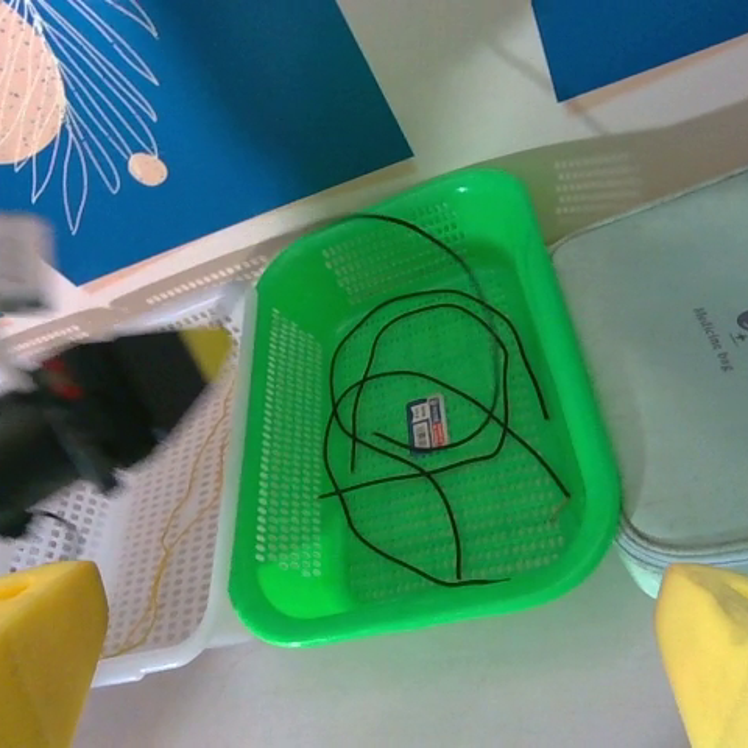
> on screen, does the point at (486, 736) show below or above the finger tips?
below
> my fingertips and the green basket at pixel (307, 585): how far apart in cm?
39.2 cm
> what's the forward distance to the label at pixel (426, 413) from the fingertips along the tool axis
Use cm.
39.1 cm
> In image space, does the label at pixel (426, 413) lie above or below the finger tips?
above
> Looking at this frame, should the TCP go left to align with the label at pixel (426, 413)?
no
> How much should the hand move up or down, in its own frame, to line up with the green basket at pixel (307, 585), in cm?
down 27.8 cm
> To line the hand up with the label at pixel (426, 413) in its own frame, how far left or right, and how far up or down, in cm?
right 4.1 cm, then down 19.7 cm
